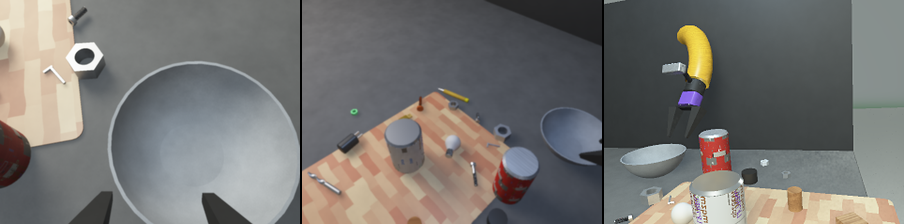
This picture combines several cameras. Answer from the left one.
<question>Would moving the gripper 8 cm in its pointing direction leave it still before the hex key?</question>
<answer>yes</answer>
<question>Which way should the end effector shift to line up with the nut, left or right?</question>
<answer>left</answer>
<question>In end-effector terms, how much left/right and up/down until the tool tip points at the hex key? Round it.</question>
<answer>12 cm to the left and 7 cm up</answer>
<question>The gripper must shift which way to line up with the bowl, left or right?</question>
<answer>right</answer>
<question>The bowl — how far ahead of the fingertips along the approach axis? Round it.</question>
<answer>10 cm</answer>
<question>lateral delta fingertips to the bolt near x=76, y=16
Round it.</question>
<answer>10 cm to the left</answer>
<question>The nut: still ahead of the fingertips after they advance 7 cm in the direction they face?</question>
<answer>yes</answer>
